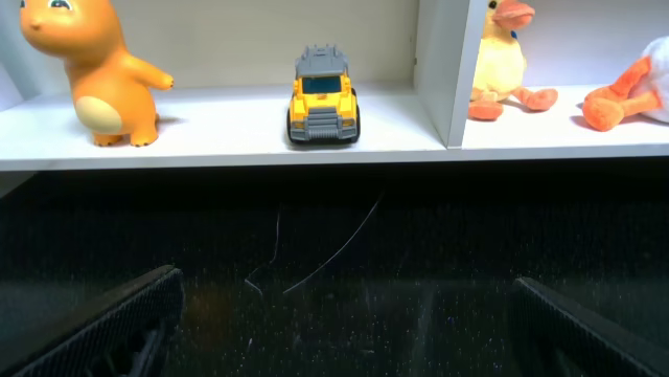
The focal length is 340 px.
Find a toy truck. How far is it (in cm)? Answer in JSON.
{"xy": [324, 110], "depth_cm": 27.4}
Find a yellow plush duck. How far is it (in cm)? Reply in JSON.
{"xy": [500, 63], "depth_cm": 32.8}
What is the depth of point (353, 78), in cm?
44.3
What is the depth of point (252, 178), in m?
0.440
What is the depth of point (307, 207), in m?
0.385
